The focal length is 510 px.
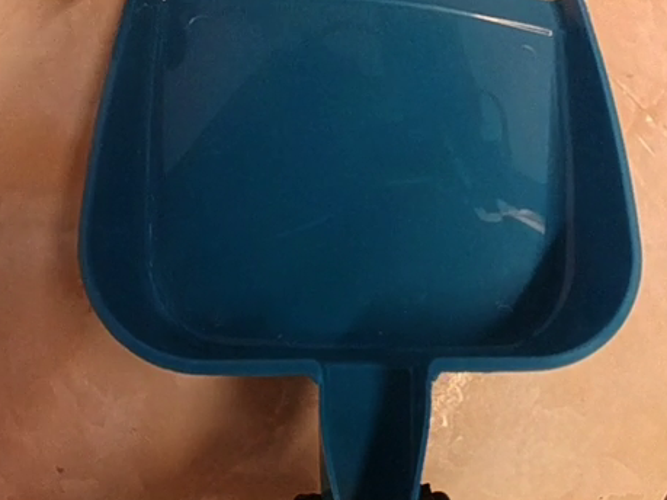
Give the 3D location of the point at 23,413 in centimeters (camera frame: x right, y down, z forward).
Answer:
(-8.3, 4.3, 11.6)

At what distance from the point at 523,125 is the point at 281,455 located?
4.14 inches

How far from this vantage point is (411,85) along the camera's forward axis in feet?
0.409

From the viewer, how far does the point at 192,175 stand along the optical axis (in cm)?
11.9

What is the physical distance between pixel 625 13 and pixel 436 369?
5.42 inches

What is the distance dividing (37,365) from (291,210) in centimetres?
7.8

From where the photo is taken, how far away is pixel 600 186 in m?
0.112

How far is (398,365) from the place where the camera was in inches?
3.40

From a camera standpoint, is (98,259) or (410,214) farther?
(410,214)

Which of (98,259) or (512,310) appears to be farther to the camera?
(512,310)

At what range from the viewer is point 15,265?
0.118 metres

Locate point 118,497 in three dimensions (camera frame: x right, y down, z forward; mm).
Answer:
(-57, 65, 117)

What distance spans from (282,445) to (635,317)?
0.106m

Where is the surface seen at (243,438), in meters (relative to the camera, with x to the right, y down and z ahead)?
(-0.023, 0.047, 0.121)

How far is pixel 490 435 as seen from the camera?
0.414 ft

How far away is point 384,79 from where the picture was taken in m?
0.124

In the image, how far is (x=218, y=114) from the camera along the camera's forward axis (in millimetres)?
121

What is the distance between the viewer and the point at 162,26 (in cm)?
12.3

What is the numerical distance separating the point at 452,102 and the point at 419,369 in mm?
72

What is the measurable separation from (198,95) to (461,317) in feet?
0.274
